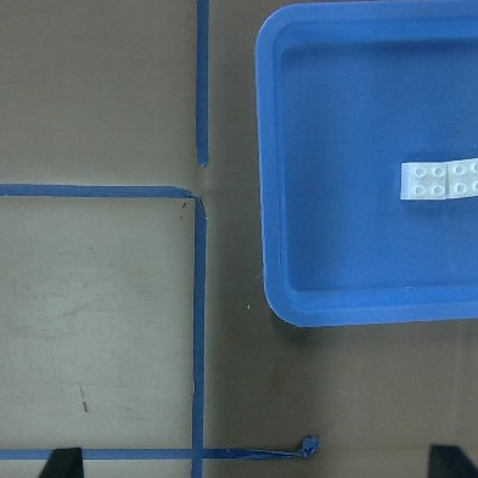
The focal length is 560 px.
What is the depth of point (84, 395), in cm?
51.4
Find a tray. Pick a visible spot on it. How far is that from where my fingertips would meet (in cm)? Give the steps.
Where the fingertips would meet: pixel (258, 452), depth ≈ 16.0 cm
Tray: pixel (372, 86), depth ≈ 49.4 cm
Forward = object depth − fingertip depth = 49.4 − 16.0 = 33.4 cm
Right of the fingertips ≈ 12.5 cm
Down from the fingertips ≈ -19.9 cm
Total distance = √(forward² + right² + down²) = √(33.4² + 12.5² + (-19.9)²) = 40.8 cm
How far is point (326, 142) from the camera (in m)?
0.497
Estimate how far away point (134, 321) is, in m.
0.509
